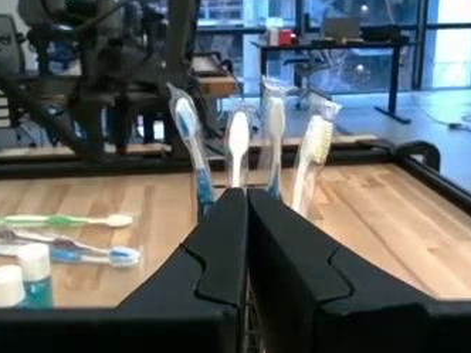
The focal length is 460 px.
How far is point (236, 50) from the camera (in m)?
4.37
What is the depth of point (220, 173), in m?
0.75
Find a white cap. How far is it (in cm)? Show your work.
Location: (33, 255)
Edges: (32, 245), (37, 280)
Size in the image = sqrt((37 - 32)^2 + (280 - 245)^2) = 35 px
Real size: about 2.5 cm
Distance from the camera = focal length * real size / size in the image = 460 * 2.5 / 35 = 32.9 cm
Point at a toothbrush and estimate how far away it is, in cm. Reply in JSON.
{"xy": [317, 138], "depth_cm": 29.4}
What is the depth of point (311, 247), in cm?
7.5
